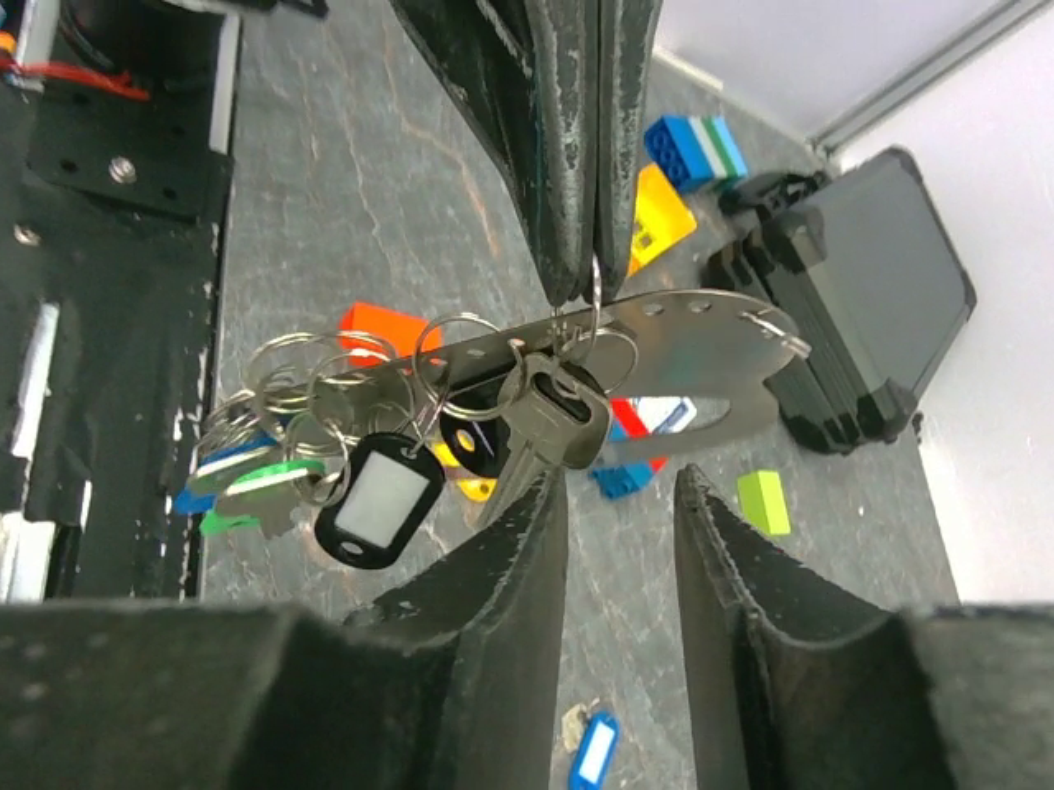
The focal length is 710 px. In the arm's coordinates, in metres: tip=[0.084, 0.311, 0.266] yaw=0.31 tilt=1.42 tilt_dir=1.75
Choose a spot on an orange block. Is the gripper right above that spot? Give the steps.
Orange block: at (373, 320)
Going straight down, the gripper lands at: (272, 634)
Offset right in the image ~ 0.010 m
Offset up in the image ~ 0.164 m
Image right, in the arm's axes = (cos(yaw), sin(yaw)) = (cos(0.31), sin(0.31)) = (0.952, 0.305)
Image up, in the arm's axes = (-sin(yaw), cos(yaw)) = (-0.305, 0.952)
Move = offset right * image right + offset up * image up = 0.010 * (0.952, 0.305) + 0.164 * (-0.305, 0.952) = (-0.041, 0.159) m
New position = tip + move = (0.084, 0.311) + (-0.041, 0.159) = (0.043, 0.470) m
Length of the move = sqrt((-0.041)**2 + 0.159**2) = 0.164 m
Lined up (within 0.02 m)? 0.164 >= 0.02, so no
